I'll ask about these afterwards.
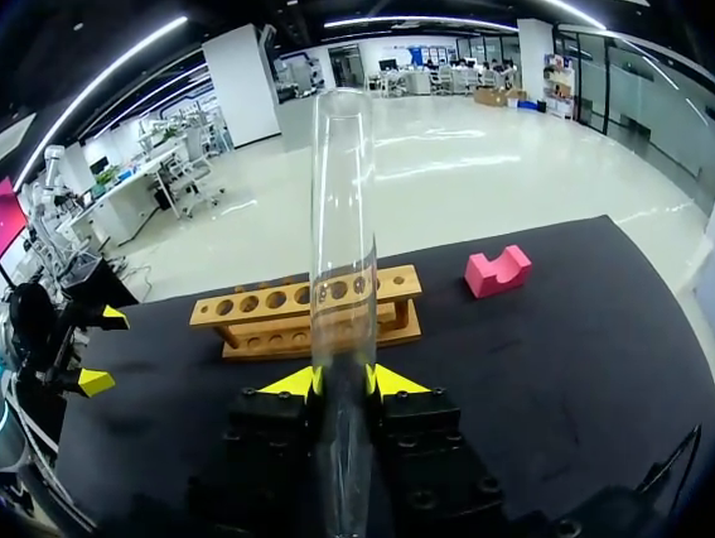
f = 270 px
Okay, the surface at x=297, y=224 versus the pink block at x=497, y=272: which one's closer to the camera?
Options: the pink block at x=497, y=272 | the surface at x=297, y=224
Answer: the pink block at x=497, y=272
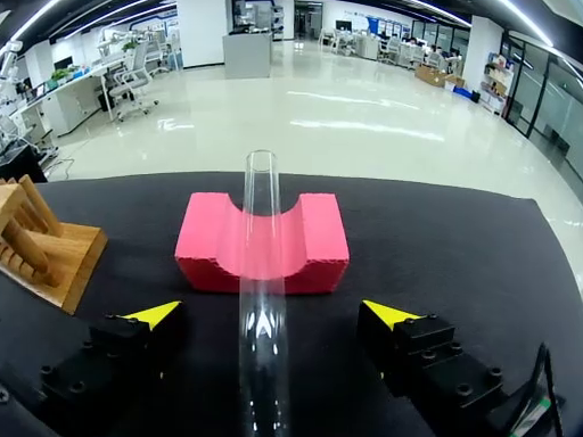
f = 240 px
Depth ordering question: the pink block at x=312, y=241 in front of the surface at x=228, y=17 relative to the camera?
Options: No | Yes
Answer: Yes
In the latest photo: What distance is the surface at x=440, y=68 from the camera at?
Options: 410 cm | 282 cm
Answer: 410 cm
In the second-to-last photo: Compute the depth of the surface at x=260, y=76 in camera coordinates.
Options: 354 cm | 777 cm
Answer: 354 cm
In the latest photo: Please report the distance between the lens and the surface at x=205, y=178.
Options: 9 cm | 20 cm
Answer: 20 cm
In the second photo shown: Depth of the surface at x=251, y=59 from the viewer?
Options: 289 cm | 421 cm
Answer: 289 cm
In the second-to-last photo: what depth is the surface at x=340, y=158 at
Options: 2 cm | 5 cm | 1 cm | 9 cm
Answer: 9 cm
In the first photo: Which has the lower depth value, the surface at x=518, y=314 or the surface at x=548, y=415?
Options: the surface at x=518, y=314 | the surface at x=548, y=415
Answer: the surface at x=548, y=415
